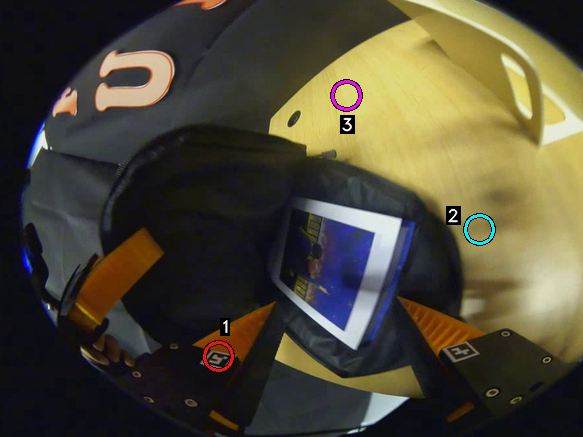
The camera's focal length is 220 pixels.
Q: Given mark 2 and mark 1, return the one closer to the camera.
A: Mark 1
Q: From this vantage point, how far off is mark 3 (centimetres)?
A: Approx. 33.9 cm
